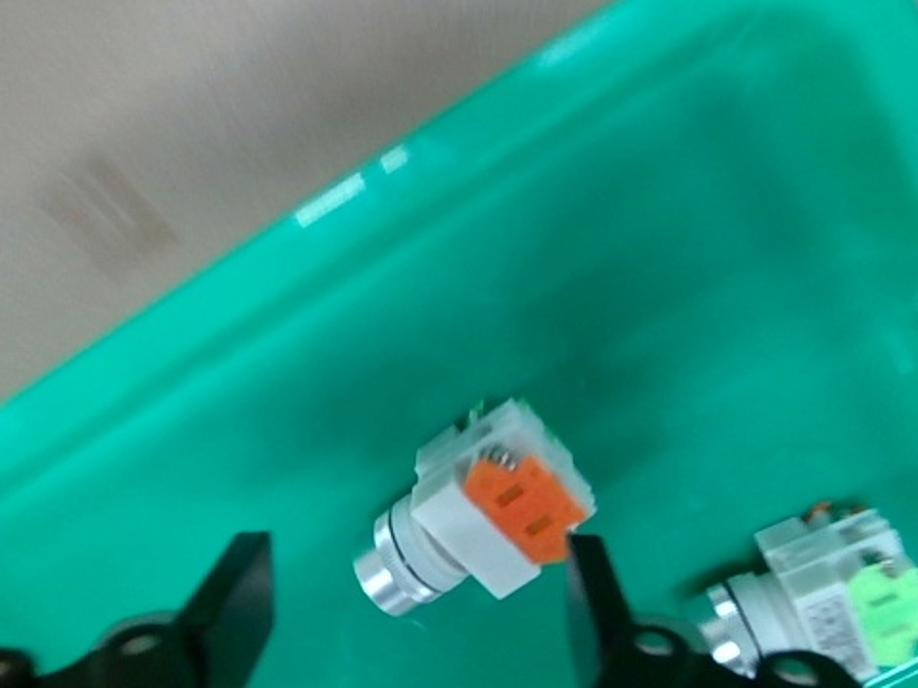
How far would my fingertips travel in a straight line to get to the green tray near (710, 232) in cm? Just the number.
11.1
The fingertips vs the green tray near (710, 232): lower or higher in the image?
lower
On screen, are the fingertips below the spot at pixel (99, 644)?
no
